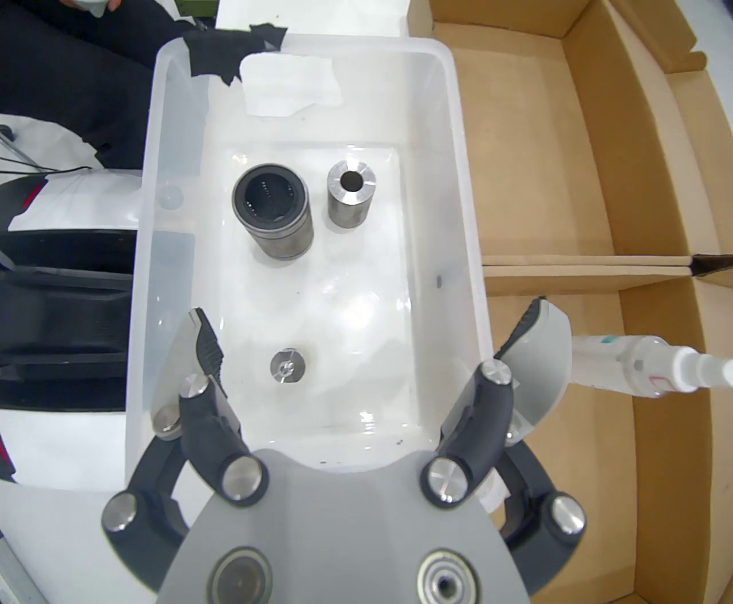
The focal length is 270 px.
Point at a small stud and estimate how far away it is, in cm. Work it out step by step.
Pixel: (289, 366)
Endpoints: (270, 366), (305, 366)
Size in the image = 305 - 270 = 35 px
Real size ≈ 2.5 cm
Distance from the camera = focal length × real size / size in the image = 270 × 2.5 / 35 = 19.3 cm
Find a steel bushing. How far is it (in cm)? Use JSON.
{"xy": [349, 197], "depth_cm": 20.7}
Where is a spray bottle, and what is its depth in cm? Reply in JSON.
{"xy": [631, 364], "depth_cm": 15.6}
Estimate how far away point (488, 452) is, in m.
0.067
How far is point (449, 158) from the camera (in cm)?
17.7
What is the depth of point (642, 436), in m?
0.233
